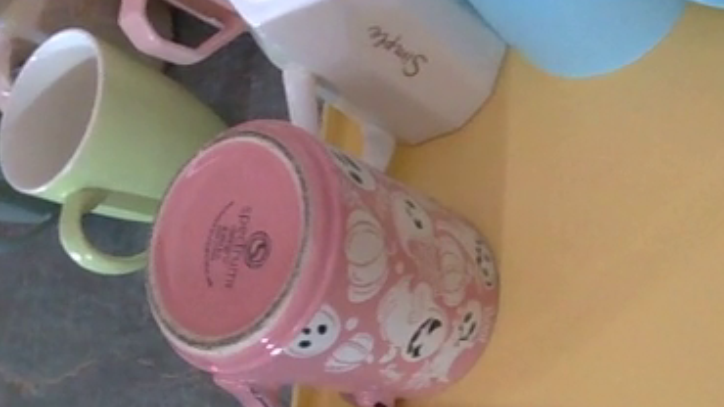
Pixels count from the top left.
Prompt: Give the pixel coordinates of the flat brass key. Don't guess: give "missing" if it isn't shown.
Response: missing

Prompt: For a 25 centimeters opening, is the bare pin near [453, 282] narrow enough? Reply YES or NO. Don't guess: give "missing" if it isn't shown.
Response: missing

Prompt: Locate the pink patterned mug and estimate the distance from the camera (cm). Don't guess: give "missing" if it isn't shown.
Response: [323, 272], 22.9 centimeters

